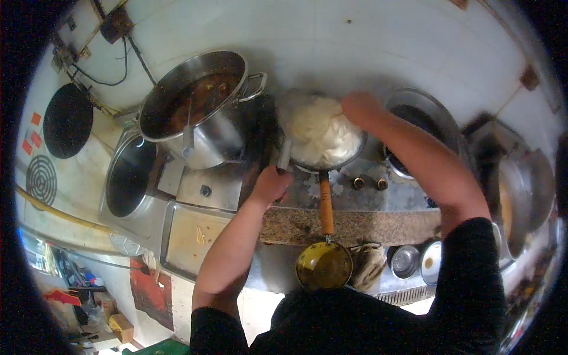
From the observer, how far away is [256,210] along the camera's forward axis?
373 millimetres

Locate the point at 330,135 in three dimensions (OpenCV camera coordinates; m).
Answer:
(0.121, -0.131, 0.572)

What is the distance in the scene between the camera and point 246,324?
3.543ft

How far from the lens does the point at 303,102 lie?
62.3 cm

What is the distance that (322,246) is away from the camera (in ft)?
1.986

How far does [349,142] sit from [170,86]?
0.665 metres

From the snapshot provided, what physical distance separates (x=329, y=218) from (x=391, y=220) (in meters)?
0.365

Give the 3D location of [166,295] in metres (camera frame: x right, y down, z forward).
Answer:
(-1.255, 1.180, 1.169)

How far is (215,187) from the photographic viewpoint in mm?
693

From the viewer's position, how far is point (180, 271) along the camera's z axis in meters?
0.621

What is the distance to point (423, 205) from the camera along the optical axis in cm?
59.6

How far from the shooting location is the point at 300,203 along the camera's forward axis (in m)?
0.679

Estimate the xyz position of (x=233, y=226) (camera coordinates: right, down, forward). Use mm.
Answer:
(-120, 100, 341)

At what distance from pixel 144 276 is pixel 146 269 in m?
0.086

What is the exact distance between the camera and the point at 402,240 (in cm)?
61.2
